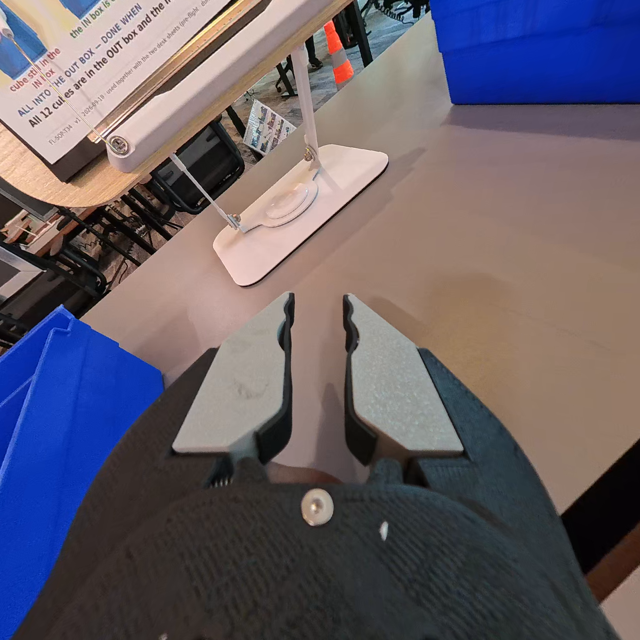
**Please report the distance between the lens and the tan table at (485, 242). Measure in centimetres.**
It's about 18.9 centimetres away.

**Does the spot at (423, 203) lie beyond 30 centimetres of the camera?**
no

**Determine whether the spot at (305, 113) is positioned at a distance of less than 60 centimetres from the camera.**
yes

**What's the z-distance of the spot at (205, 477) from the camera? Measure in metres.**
Its depth is about 0.058 metres.

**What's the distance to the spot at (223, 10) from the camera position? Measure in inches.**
7.3 inches or so.

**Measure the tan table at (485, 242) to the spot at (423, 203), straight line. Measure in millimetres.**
Close to 74 millimetres.

